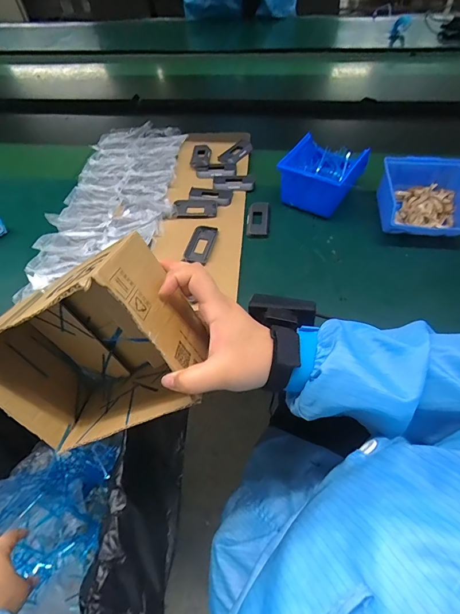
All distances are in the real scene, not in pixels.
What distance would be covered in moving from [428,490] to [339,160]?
537mm

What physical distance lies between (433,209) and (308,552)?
515mm

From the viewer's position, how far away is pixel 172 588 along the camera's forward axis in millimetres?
881

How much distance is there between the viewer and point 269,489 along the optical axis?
44.6 centimetres

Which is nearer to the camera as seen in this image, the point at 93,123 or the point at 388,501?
the point at 388,501

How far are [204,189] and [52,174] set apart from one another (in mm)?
312

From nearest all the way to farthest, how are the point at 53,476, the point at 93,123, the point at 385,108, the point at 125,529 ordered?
the point at 125,529, the point at 53,476, the point at 385,108, the point at 93,123

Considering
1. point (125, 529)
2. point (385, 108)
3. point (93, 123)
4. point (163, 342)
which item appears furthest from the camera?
point (93, 123)

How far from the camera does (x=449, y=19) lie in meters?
1.01

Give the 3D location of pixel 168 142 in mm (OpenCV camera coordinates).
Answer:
(-124, -333, 697)

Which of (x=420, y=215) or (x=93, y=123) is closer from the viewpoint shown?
(x=420, y=215)

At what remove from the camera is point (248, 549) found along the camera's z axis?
0.37 meters

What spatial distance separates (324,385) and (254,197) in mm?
406

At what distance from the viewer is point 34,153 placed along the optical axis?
0.75m

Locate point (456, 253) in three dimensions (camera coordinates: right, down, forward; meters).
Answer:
(0.329, -0.077, 0.499)

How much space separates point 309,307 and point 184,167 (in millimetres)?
432

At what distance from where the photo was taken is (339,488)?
9.99 inches

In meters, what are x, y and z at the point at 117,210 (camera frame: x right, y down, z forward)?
(-0.191, -0.163, 0.582)

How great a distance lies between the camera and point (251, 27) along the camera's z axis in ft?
4.11

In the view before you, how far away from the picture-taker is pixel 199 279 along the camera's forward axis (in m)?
0.31

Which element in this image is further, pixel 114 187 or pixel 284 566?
pixel 114 187

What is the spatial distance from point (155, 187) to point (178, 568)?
955 mm

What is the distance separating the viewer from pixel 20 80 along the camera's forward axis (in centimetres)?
130.2
